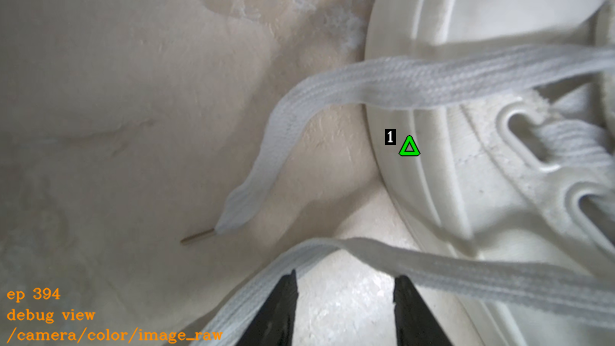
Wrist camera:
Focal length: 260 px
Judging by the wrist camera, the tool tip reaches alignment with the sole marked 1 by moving up.
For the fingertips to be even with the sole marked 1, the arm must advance 2 centimeters.
